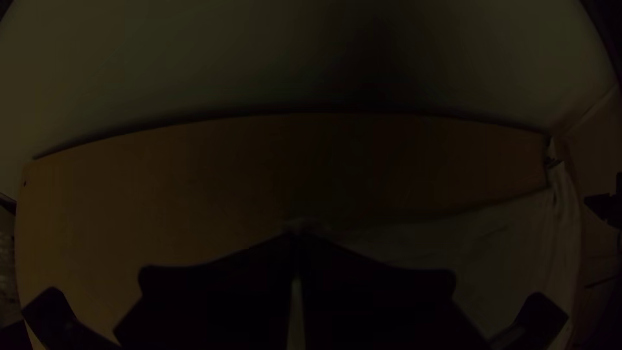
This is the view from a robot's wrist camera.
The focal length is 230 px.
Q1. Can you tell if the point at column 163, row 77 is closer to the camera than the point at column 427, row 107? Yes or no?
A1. Yes

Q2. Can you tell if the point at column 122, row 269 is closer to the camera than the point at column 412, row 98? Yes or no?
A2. Yes

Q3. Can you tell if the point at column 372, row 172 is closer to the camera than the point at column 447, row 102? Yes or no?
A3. Yes

